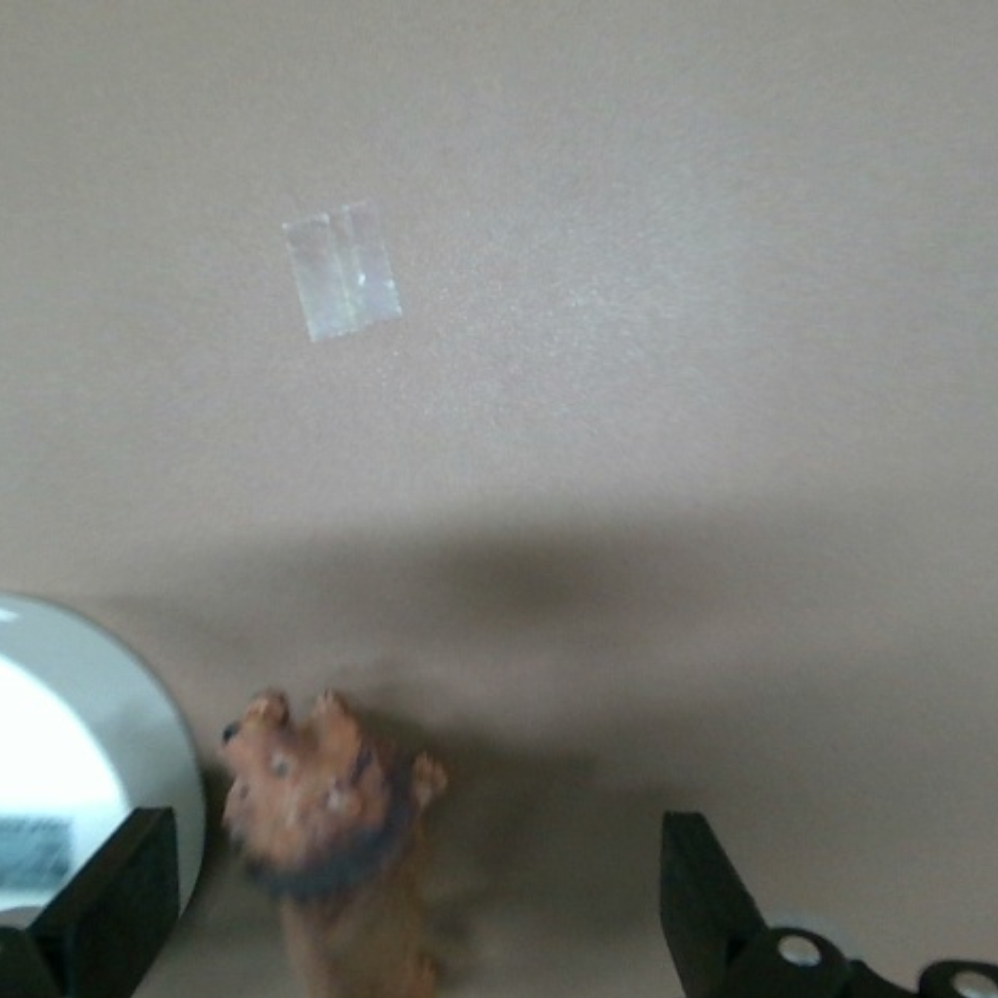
The end effector points straight at the brown plush seen at 328,801 after shifting 15 mm to the left and 15 mm up.
